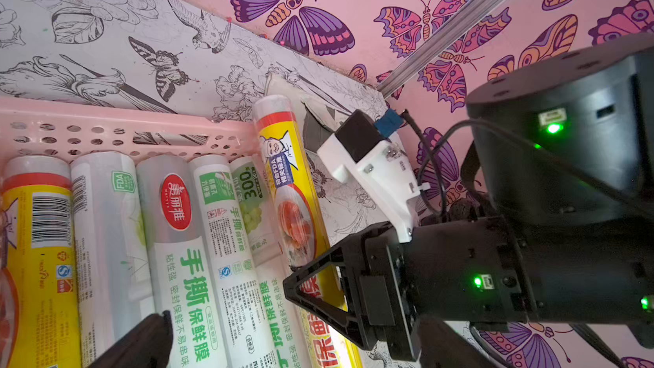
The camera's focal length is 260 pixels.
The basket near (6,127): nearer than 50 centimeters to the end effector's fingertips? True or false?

True

